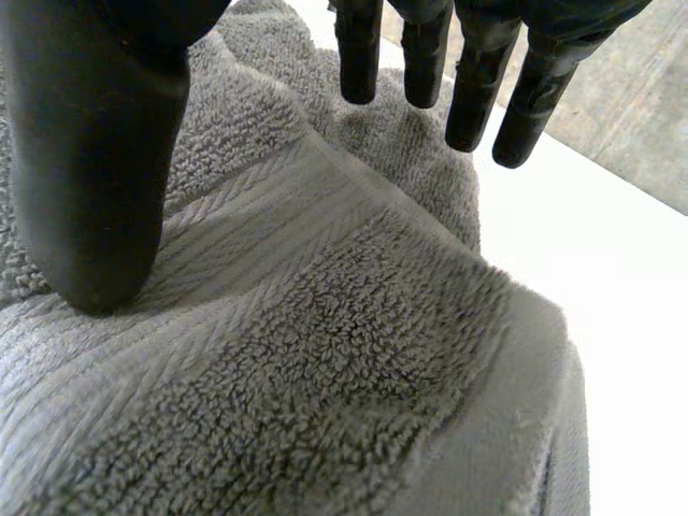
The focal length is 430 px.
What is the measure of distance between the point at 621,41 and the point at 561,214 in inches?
9.94

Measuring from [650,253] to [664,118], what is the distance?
0.191 m

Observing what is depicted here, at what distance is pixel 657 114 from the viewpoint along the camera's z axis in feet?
1.524

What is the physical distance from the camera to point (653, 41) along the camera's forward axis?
457 mm

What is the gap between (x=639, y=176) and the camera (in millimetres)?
488

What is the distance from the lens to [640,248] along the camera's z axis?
1.221 ft

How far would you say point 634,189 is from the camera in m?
0.464

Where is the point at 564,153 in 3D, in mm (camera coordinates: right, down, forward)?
(265, -120, 497)

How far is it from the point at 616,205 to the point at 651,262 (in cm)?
9.2

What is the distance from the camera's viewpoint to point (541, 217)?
373mm

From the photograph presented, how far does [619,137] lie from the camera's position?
0.495 metres

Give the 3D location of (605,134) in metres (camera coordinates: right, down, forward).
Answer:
(0.320, -0.144, 0.506)

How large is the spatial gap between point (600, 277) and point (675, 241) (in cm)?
14.1

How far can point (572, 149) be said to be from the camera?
536mm
